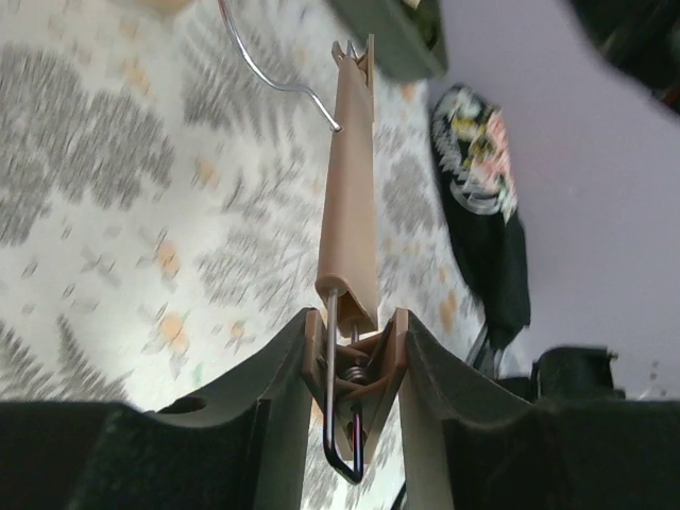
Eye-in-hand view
is the camera less than 100 centimetres away from the surface at <510, 240> -> Yes.
Is the surface at <192, 44> further back in the scene than the surface at <675, 71>? -> Yes.
Is it the surface at <248, 159> or the surface at <616, 273> that's farther from the camera? -> surface at <616, 273>
Say the depth of the surface at <17, 177>. [centimeters] No need to be exact. Just the number. -> 18
Could you tell me how far apart the surface at <17, 177> and the surface at <192, 44> really are? [centimeters] No need to be exact. Just the number. -> 14
